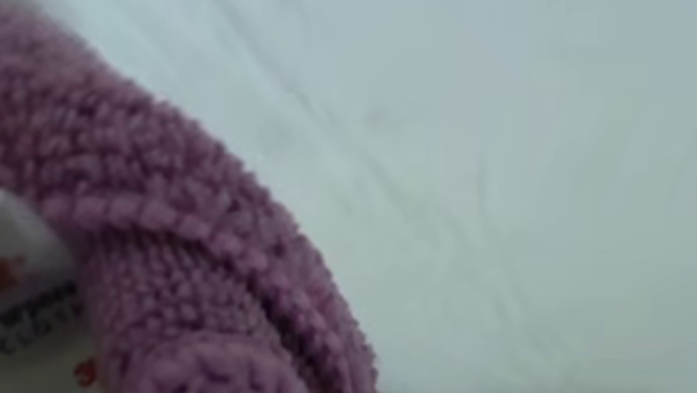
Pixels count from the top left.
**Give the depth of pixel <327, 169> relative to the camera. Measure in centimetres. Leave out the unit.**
30.9

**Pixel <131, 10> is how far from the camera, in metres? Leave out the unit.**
0.233

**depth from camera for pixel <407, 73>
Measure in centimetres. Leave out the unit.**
25.8

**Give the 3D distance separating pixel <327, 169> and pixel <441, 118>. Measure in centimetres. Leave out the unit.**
6.3

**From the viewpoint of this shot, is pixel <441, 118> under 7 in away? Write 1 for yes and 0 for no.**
0

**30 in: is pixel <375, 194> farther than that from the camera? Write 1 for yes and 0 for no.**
0

